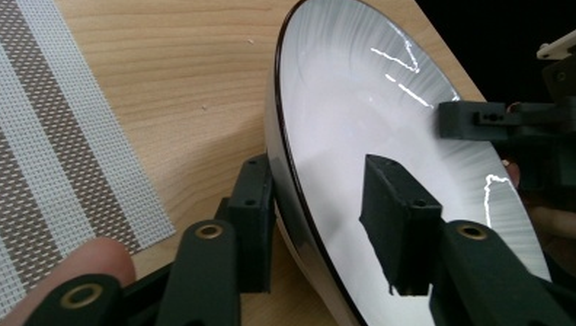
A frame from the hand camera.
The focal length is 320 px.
Q: Who's farther from the camera here, the surface at (x=419, y=236) or the plate at (x=390, y=120)?
A) the plate at (x=390, y=120)
B) the surface at (x=419, y=236)
A: A) the plate at (x=390, y=120)
Q: Who's farther from the camera here, the surface at (x=416, y=127) or the surface at (x=336, y=252)?
A) the surface at (x=416, y=127)
B) the surface at (x=336, y=252)
A: A) the surface at (x=416, y=127)
Q: Who's farther from the camera here, the surface at (x=357, y=246) or the surface at (x=563, y=297)?
A) the surface at (x=357, y=246)
B) the surface at (x=563, y=297)
A: A) the surface at (x=357, y=246)
